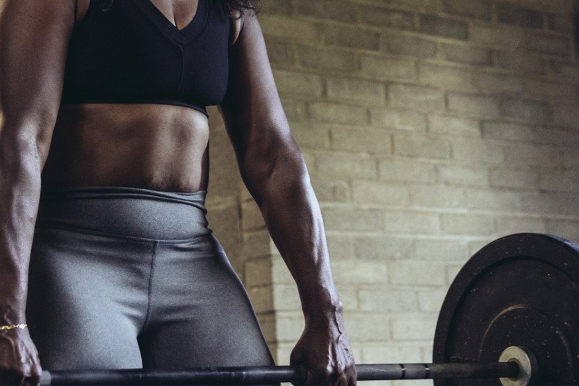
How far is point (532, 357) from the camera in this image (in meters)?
2.60

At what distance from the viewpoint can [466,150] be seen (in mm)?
4835

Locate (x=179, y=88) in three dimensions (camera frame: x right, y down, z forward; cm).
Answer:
(-17, -16, 212)

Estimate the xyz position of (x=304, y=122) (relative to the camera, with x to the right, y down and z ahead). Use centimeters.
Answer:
(5, -22, 434)

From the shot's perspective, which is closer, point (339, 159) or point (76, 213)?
point (76, 213)

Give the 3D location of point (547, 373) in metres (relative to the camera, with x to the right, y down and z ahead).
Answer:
(0.46, 0.32, 2.58)

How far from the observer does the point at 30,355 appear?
6.12ft

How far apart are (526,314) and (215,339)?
0.75 meters

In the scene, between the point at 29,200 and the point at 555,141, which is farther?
the point at 555,141

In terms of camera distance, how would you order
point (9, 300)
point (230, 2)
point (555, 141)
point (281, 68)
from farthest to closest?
point (555, 141), point (281, 68), point (230, 2), point (9, 300)

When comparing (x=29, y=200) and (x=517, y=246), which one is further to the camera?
(x=517, y=246)

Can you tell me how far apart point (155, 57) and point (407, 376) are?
0.76 metres

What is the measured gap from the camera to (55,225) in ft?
6.71

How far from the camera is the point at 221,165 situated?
431cm

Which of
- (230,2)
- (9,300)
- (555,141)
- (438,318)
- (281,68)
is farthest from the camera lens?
(555,141)

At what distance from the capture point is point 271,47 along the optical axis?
4273 mm

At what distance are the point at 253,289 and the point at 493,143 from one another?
118 centimetres

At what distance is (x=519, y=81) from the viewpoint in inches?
199

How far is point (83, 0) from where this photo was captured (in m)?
2.07

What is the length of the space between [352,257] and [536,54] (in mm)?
1250

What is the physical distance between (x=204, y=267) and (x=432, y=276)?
8.31ft

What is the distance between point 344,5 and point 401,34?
274 millimetres

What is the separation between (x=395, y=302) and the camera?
448 centimetres
